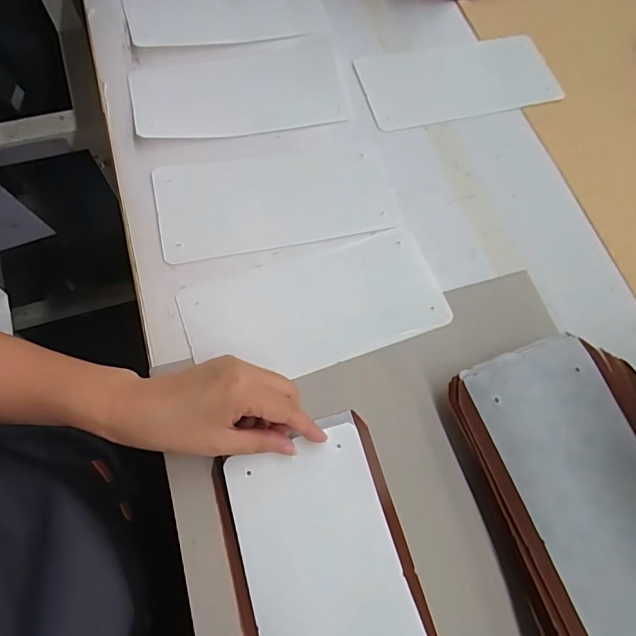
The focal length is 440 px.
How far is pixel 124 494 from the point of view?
40.9 centimetres

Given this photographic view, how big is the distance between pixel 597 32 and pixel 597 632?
0.661 meters

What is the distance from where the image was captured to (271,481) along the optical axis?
34.6 cm

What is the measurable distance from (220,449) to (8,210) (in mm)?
605

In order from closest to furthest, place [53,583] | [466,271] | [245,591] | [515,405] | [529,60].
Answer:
[53,583] < [245,591] < [515,405] < [466,271] < [529,60]

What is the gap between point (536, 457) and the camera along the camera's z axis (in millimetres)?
337

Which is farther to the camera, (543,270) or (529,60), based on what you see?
(529,60)

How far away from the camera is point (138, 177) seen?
441mm

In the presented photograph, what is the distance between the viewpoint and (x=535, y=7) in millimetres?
583

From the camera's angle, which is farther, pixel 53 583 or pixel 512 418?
pixel 512 418

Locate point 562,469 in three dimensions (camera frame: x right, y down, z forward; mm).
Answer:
(184, 114, 333)

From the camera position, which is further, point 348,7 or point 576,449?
point 348,7

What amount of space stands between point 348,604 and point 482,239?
0.347 m

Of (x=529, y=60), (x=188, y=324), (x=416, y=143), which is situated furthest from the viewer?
(x=529, y=60)

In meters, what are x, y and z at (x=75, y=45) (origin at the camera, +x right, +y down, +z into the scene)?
(-0.375, -0.422, 0.686)

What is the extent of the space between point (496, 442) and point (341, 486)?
4.95 inches

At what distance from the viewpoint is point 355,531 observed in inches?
13.29

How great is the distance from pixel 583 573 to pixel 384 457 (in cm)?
16.9

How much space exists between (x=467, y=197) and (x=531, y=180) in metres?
0.080

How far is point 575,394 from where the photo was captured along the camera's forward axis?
1.164 ft

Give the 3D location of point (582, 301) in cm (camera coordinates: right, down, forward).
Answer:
(25.3, -1.6, 42.5)

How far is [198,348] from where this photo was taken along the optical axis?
38.2cm

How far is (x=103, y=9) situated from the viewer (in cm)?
52.1
